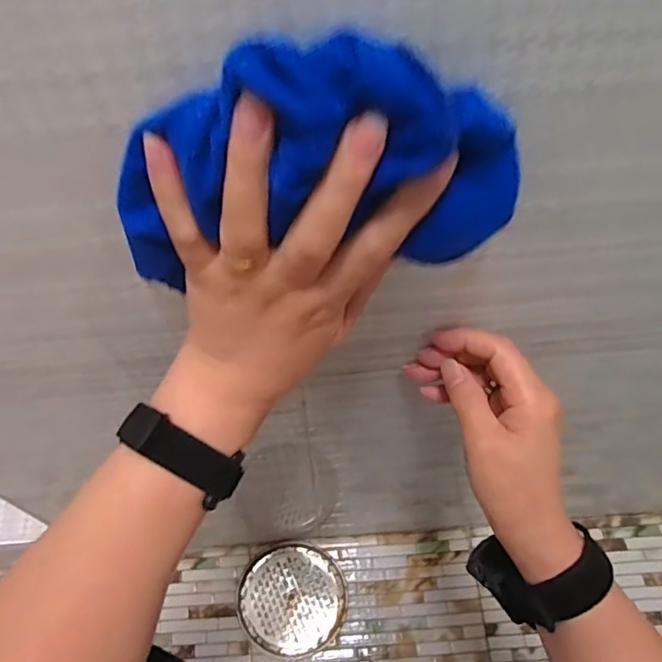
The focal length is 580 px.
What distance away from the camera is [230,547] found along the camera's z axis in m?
0.77

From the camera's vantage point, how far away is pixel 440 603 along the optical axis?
720mm

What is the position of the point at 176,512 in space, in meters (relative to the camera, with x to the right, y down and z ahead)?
(-0.077, 0.090, 0.275)

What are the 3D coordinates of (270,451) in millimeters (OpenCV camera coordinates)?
(-89, 178, 820)

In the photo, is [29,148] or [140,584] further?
[140,584]

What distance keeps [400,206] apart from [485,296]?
0.13 metres

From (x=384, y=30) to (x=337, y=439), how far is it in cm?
67.3

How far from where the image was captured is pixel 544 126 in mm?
241

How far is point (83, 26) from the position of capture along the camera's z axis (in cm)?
19.5

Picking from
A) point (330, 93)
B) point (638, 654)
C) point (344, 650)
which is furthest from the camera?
point (344, 650)

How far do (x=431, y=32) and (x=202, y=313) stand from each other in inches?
5.85

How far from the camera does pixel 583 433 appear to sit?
31.32 inches

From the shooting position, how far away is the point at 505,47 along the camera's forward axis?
0.706 feet

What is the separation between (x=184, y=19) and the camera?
19.7 centimetres

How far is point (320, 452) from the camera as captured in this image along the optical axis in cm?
82.2

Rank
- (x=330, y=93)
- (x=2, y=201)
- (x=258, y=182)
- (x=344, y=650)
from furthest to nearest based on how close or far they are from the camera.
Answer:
(x=344, y=650)
(x=2, y=201)
(x=258, y=182)
(x=330, y=93)

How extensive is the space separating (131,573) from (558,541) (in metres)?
0.23

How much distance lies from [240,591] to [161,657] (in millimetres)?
257

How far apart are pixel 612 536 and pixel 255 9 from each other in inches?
31.20

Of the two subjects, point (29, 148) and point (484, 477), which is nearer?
point (29, 148)

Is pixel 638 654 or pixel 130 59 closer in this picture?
pixel 130 59

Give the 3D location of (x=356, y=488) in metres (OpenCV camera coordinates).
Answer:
(0.036, 0.226, 0.800)

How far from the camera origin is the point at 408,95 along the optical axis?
0.20 m
